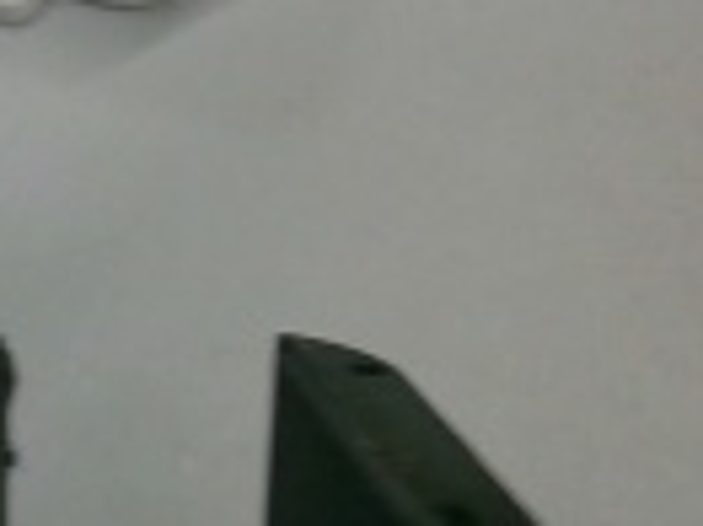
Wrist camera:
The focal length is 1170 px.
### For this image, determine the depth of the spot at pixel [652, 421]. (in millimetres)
184

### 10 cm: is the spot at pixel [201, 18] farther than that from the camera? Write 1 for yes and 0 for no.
1

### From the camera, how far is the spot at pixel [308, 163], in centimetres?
20.4

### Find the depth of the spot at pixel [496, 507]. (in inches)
3.1

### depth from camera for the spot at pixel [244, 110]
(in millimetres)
209

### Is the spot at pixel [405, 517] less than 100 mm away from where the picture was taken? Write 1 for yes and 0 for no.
1

